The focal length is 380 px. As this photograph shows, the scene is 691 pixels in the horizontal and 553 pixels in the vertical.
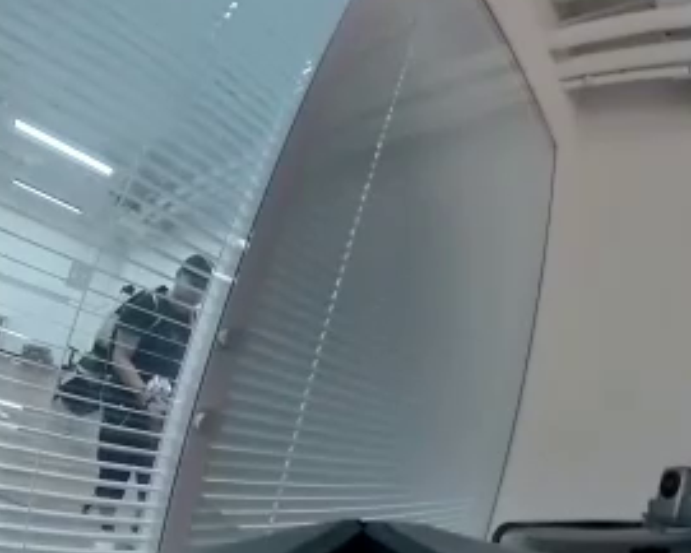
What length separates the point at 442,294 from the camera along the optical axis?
836mm

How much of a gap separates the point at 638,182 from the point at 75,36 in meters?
1.766

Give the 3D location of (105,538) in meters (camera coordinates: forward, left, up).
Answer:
(0.338, 0.279, -0.290)

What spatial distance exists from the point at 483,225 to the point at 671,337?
78.8cm

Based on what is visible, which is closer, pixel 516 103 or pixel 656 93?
pixel 516 103

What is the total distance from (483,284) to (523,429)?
1.913 feet

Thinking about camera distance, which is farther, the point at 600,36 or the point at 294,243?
the point at 600,36

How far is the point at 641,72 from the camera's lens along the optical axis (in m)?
1.347

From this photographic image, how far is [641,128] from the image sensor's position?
4.685 ft

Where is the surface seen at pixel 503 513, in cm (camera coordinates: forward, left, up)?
(107.0, -52.7, -77.9)

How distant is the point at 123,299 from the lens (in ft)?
1.283

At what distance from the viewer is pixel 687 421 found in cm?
90.1

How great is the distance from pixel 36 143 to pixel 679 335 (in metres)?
1.611

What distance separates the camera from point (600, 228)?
1329mm

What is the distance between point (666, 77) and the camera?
1.300 metres

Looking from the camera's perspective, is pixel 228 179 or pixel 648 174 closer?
pixel 228 179

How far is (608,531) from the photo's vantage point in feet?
0.430

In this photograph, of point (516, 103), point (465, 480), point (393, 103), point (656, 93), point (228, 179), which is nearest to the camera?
point (228, 179)

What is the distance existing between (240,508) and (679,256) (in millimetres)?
1553

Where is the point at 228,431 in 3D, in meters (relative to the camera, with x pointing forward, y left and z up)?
(0.462, 0.154, -0.199)

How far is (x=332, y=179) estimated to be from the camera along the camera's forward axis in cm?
61.6

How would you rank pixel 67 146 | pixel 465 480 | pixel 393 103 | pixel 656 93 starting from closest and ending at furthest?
pixel 67 146 → pixel 393 103 → pixel 465 480 → pixel 656 93

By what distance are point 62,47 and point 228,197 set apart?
0.851 ft
